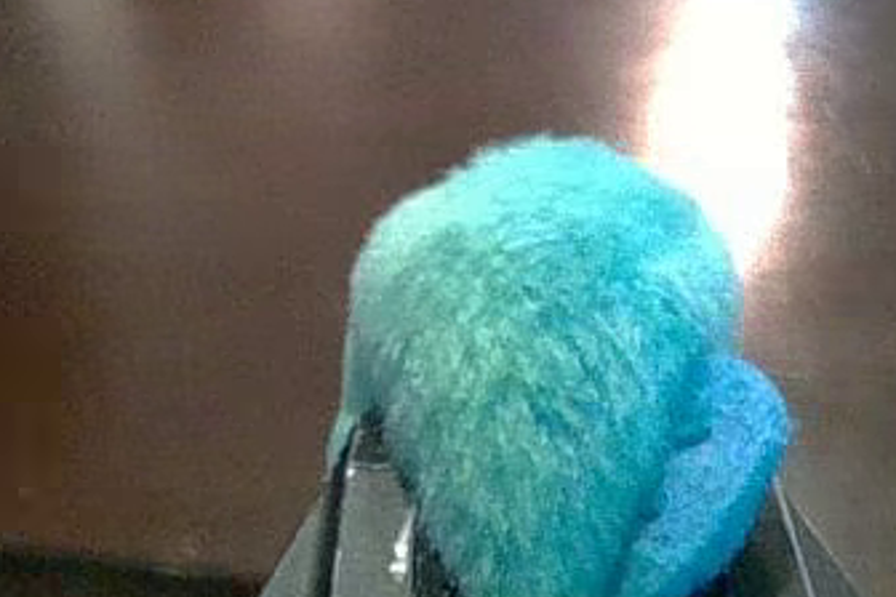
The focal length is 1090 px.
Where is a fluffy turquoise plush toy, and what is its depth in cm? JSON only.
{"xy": [582, 435], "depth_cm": 7.2}
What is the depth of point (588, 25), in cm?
55.3
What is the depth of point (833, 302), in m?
0.353
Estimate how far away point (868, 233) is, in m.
0.382
